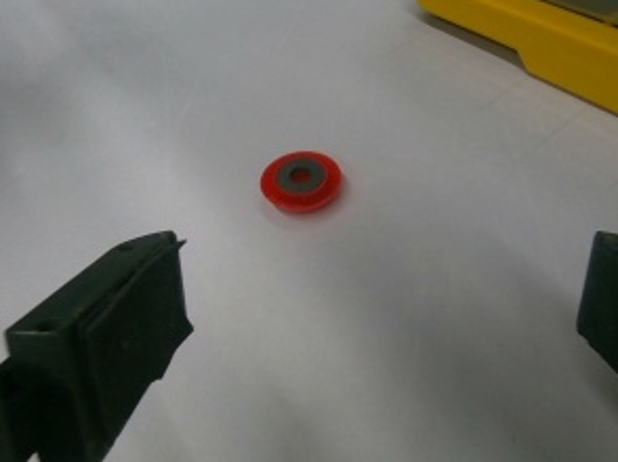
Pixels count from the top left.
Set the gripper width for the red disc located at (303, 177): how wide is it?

1.1 inches

